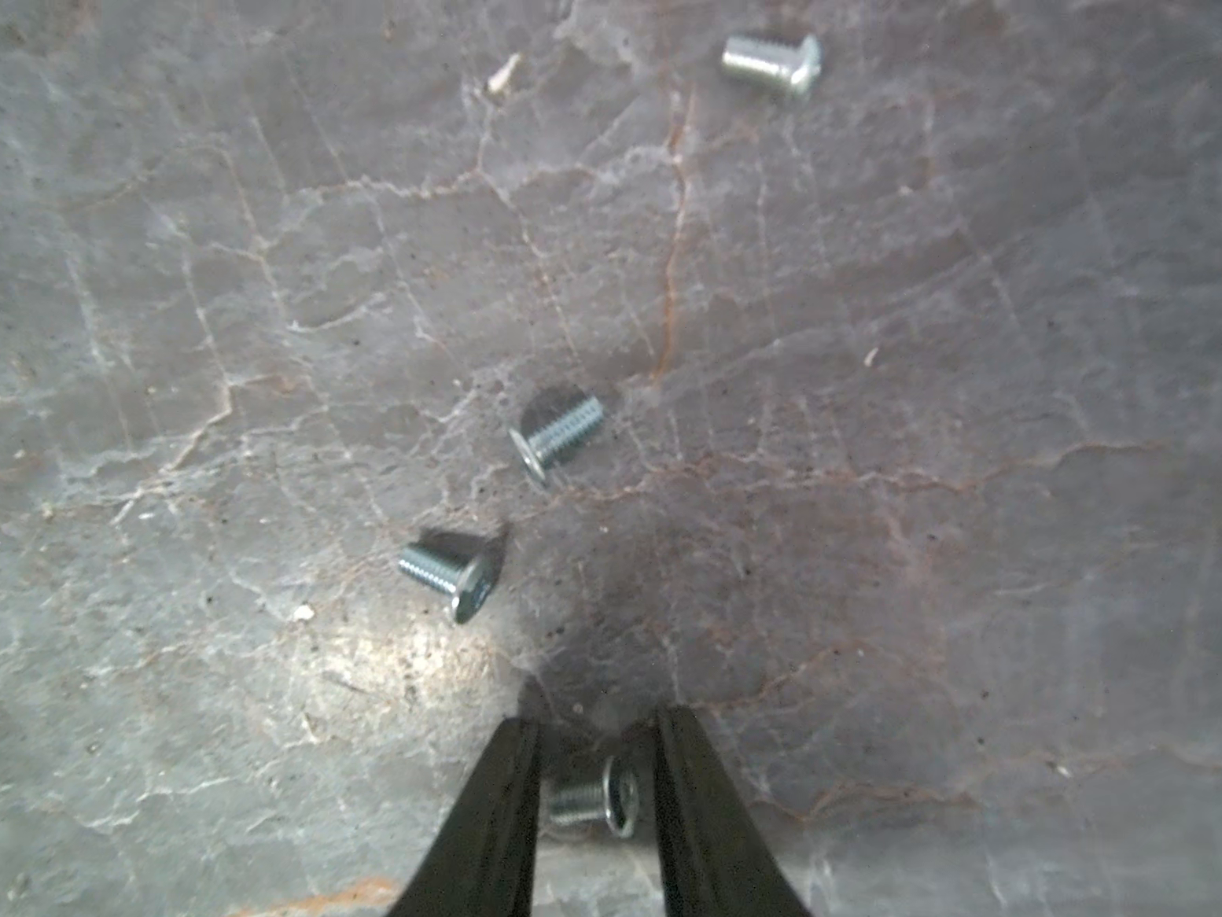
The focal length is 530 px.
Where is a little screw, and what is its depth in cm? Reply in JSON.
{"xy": [605, 797], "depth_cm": 9.8}
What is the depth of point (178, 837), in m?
0.108
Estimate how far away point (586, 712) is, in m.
0.099
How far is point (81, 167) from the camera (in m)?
0.092
